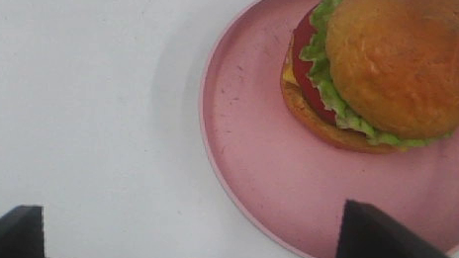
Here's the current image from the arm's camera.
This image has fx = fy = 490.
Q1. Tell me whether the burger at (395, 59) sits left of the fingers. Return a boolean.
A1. False

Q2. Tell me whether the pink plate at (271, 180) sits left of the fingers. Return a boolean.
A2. False

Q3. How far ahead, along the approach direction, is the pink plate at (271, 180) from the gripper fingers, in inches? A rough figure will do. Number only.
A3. 8

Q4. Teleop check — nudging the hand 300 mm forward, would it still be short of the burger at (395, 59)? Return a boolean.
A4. False

